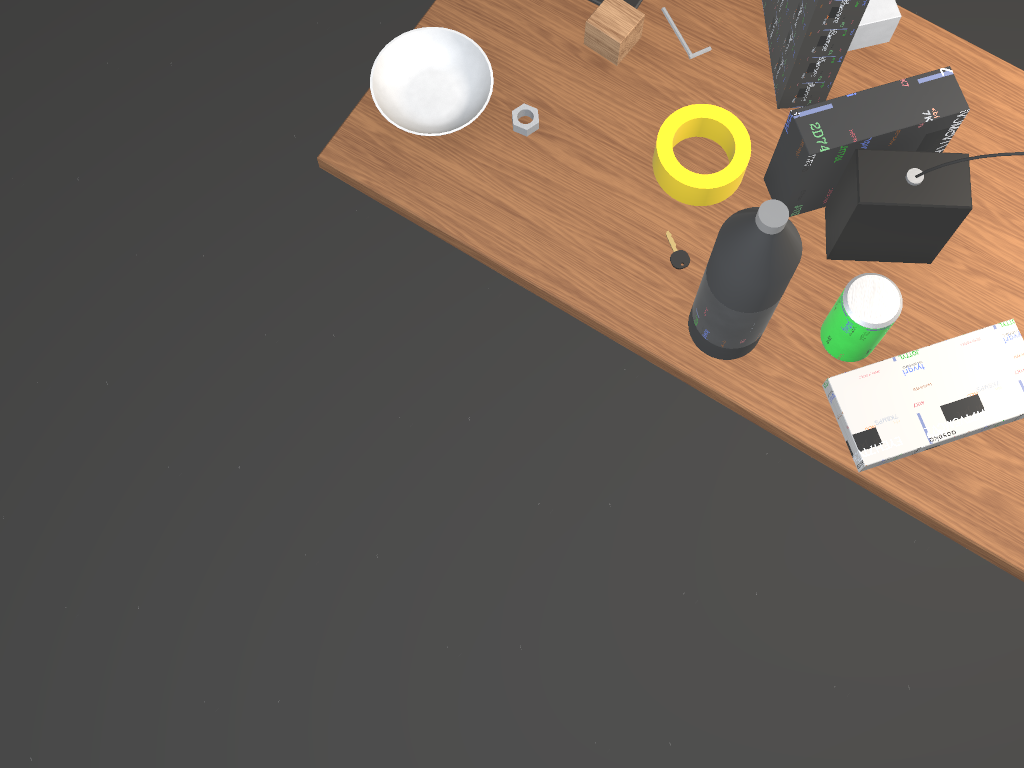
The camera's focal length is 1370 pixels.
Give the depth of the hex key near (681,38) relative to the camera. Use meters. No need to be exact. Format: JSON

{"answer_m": 1.7}

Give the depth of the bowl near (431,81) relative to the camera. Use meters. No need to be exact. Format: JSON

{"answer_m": 1.7}

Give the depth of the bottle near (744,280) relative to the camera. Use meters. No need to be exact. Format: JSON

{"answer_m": 1.4}

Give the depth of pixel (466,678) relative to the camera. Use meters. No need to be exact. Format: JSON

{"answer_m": 2.1}

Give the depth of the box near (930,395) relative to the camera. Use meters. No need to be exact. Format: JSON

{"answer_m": 1.6}

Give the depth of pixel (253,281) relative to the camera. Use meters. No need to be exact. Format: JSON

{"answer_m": 2.3}

